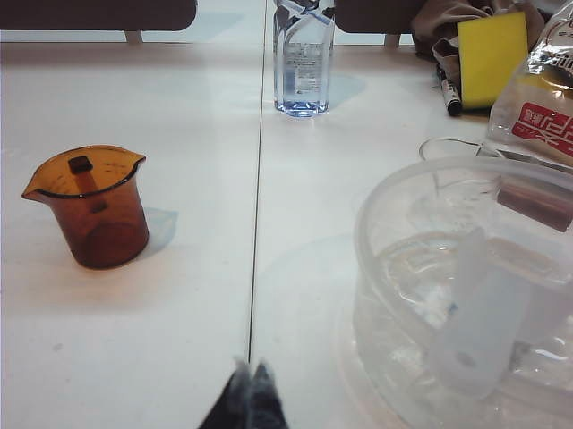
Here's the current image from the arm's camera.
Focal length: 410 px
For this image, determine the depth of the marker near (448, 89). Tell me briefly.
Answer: The depth of the marker near (448, 89) is 48.3 centimeters.
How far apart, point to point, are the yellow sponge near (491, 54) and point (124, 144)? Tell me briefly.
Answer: Going straight from the yellow sponge near (491, 54) to point (124, 144) covers 39.7 centimeters.
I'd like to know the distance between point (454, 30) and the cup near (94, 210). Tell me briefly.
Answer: Point (454, 30) and the cup near (94, 210) sit about 49.3 centimeters from each other.
